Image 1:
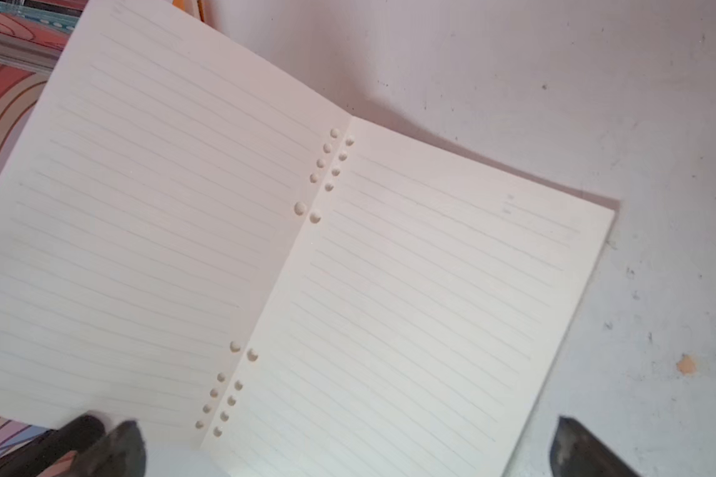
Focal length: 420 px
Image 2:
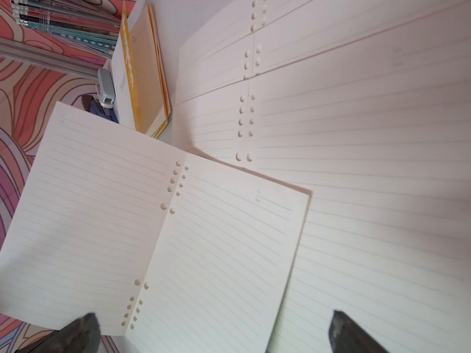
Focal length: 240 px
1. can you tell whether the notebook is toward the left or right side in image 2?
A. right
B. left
B
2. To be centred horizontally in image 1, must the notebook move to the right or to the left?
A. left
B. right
B
